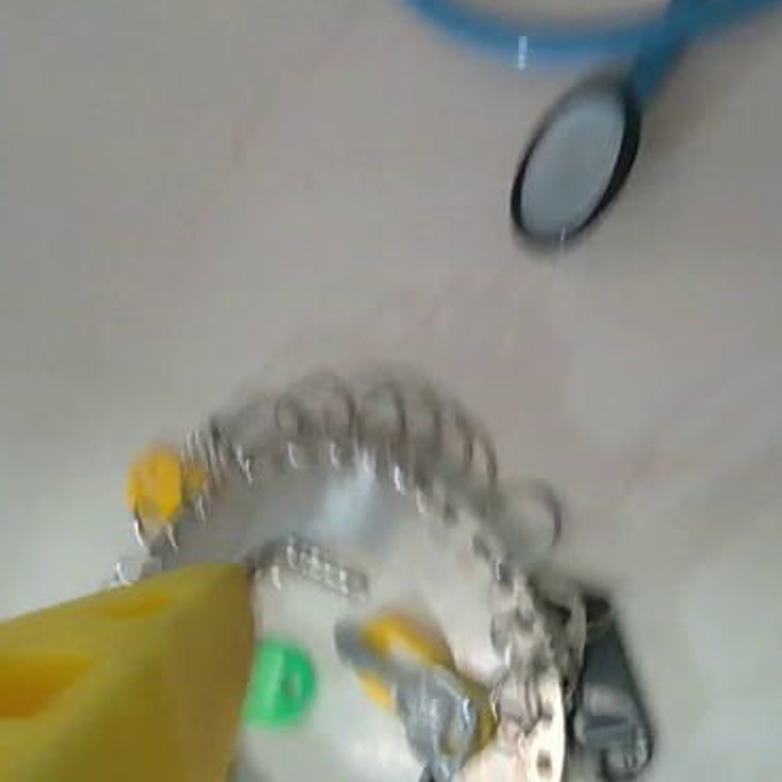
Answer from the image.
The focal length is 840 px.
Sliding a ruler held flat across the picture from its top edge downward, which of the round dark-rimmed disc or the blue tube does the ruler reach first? the blue tube
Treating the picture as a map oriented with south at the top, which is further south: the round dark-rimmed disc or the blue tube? the blue tube
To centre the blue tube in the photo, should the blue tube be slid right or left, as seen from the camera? left
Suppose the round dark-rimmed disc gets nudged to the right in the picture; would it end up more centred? no
